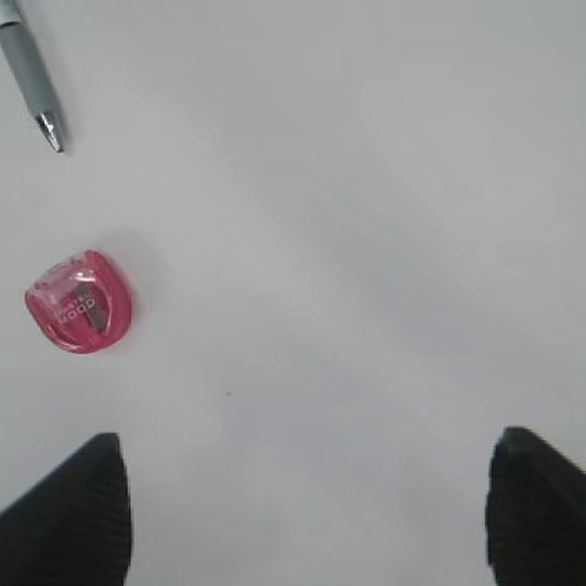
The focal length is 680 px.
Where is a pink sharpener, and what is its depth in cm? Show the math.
Location: (81, 302)
Endpoints: (43, 332), (123, 279)
Span in the image = sqrt((123 - 43)**2 + (332 - 279)**2) = 96 px
Physical span ~ 3.9 cm
Depth = focal length * physical span / span in the image = 680 * 3.9 / 96 = 27.6 cm
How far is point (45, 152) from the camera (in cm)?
30.0
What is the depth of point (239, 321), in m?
0.30
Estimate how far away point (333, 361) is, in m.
0.30
